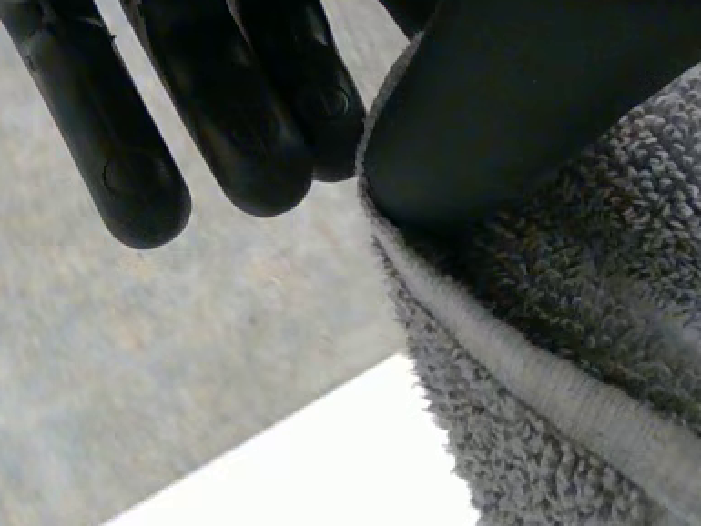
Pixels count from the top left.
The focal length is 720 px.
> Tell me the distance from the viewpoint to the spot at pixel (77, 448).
around 64.8 centimeters
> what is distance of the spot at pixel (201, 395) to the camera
around 66.7 centimeters
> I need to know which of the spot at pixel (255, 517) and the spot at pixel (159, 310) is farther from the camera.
the spot at pixel (159, 310)
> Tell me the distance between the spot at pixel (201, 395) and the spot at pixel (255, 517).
around 15.0 centimeters
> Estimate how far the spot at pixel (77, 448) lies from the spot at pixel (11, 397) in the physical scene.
around 7.3 centimeters
